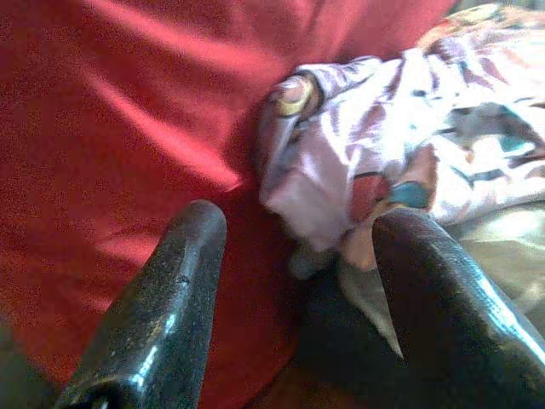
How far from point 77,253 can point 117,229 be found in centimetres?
3.4

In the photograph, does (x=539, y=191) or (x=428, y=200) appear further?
(x=539, y=191)

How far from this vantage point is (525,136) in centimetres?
41.6

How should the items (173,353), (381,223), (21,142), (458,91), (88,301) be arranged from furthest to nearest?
(458,91) > (88,301) > (21,142) > (381,223) > (173,353)

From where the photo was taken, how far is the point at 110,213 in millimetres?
259

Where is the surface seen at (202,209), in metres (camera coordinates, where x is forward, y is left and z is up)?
(0.096, 0.020, -0.001)

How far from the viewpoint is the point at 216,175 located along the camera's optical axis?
32.4cm

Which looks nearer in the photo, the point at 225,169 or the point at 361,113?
the point at 225,169

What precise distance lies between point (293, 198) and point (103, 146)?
0.20 metres

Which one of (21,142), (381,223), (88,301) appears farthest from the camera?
(88,301)

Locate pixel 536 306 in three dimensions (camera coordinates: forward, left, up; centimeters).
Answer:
(35.2, -27.5, -10.5)

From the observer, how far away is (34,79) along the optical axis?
165 mm

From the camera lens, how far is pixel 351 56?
1.767 ft

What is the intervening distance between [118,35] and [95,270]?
0.641ft

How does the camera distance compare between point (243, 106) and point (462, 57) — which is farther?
point (462, 57)

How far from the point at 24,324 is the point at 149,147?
21.2 cm

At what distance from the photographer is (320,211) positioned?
0.38m

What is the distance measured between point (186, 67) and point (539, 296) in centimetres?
40.4

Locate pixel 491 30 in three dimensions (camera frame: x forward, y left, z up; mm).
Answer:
(978, -639, 510)

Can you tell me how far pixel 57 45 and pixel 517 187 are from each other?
443 mm

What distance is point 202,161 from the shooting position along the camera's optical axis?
0.965 ft

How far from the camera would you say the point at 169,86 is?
22.2 cm

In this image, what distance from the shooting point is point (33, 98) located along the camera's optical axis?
6.76 inches
